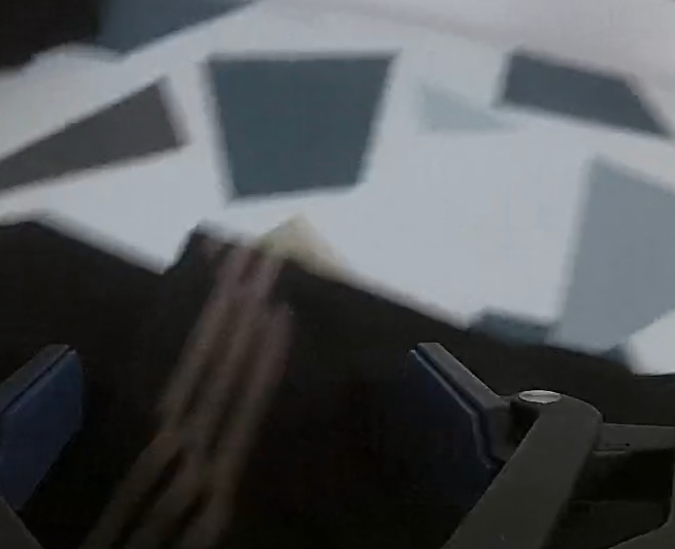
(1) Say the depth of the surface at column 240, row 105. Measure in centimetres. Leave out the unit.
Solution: 38.5
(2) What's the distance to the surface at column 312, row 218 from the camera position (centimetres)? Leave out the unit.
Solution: 32.7
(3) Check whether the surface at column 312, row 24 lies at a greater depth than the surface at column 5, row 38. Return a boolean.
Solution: true
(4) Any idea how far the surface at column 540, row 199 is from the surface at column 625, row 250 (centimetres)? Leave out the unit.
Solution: 4.8
